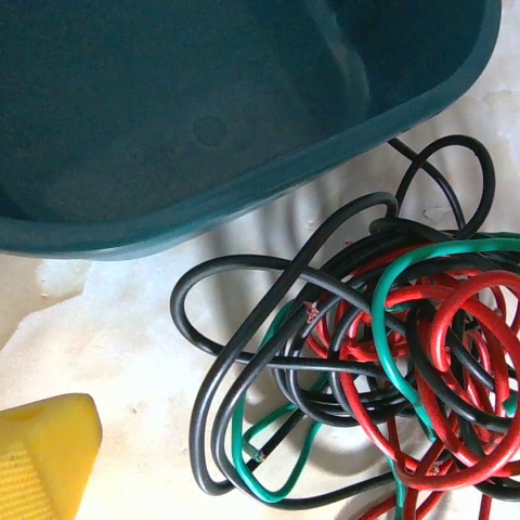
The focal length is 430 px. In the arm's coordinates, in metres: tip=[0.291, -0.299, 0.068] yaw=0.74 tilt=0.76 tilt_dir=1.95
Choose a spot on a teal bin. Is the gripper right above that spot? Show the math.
Teal bin: pixel (132, 124)
Where the gripper would land: (260, 402)
Error right in the picture ≈ -0.049 m
Error up in the picture ≈ 0.092 m
Picture right, in the arm's axes = (cos(yaw), sin(yaw)) = (cos(0.74), sin(0.74)) = (0.738, 0.674)
Picture up, in the arm's axes = (-sin(yaw), cos(yaw)) = (-0.674, 0.738)
Move = error right · picture right + error up · picture up = -0.049 · (0.738, 0.674) + 0.092 · (-0.674, 0.738) = (-0.098, 0.035) m
New position = tip + move = (0.291, -0.299) + (-0.098, 0.035) = (0.193, -0.264) m
Distance to move = √((-0.098)² + 0.035²) = 0.104 m
Lined up (within 0.02 m)? 0.104 ≥ 0.02, so no
